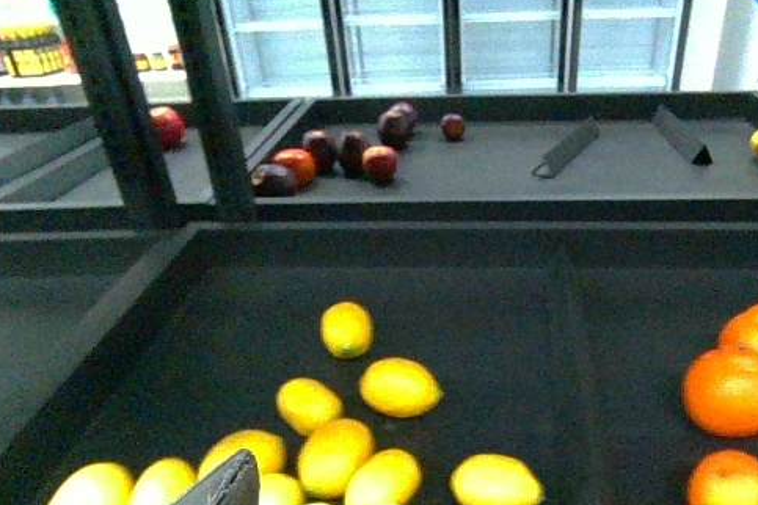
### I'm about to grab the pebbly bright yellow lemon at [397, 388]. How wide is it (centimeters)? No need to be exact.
9

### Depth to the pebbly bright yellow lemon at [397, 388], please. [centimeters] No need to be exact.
68

